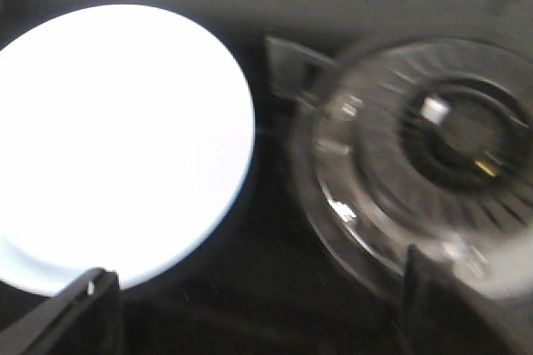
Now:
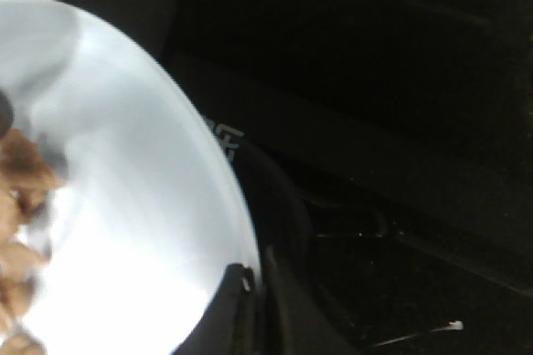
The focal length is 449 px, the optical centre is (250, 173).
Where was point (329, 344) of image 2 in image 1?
on the gripper
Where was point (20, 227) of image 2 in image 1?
out of view
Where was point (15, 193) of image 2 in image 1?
out of view
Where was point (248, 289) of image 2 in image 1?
on the gripper
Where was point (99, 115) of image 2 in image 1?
out of view
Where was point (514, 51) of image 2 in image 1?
[276, 155]
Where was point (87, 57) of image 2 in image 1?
out of view
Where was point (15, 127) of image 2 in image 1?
out of view
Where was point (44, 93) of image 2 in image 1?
out of view
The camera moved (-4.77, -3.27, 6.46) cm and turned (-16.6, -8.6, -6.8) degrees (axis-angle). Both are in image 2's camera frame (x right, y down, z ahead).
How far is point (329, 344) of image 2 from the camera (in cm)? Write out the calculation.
Match in image 1: it moves with the camera, so can't triangulate
Depth ~ 7.6 cm
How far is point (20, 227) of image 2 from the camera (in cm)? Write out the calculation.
Match in image 1: out of view, so can't triangulate
Depth ~ 17.2 cm
